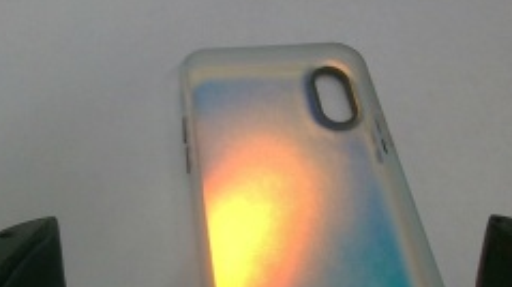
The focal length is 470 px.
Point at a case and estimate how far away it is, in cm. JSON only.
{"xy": [324, 262], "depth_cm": 15.4}
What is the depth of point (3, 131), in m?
0.17
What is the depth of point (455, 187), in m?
0.17
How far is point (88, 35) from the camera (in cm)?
19.6
